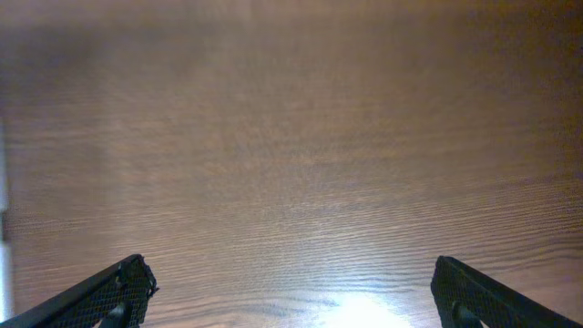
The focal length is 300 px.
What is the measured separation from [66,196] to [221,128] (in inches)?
5.49

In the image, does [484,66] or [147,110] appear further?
[484,66]

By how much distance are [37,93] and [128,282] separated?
0.247 metres

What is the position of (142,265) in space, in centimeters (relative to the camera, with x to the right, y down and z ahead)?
(-4.6, 3.2, 9.2)

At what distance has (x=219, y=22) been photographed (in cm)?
27.2

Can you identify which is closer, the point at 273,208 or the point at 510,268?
the point at 273,208

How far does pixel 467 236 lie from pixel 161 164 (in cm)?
30.6

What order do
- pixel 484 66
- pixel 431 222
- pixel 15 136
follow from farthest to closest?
pixel 484 66, pixel 431 222, pixel 15 136

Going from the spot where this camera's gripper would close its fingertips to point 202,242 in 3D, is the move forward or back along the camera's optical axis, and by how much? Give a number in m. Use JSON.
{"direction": "forward", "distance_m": 0.164}

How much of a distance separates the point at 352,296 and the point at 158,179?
0.679 feet

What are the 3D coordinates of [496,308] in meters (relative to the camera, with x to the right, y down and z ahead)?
(0.047, 0.033, 0.067)

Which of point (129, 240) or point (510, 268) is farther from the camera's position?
point (510, 268)

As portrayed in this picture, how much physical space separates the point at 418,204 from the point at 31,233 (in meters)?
0.343

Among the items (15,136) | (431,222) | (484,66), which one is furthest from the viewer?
(484,66)

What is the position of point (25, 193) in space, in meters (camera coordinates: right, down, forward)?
(-0.215, 0.025, 0.238)

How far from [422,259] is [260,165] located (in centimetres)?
18.4

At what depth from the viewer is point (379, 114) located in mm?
292

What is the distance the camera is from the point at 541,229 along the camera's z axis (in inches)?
12.40

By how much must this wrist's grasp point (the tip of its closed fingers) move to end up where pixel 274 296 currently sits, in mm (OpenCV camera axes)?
(-13, 86, 171)

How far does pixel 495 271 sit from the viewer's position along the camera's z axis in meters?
0.303

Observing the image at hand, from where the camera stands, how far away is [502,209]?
1.013 ft

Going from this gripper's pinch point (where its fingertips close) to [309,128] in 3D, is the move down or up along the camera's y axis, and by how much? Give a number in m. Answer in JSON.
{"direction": "up", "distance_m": 0.068}

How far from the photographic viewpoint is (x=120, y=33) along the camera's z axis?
25.8cm

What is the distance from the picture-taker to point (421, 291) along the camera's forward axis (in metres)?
0.289

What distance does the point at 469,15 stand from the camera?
31.6cm

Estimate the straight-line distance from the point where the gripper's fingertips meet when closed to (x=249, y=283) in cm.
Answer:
18.7

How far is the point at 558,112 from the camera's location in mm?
327
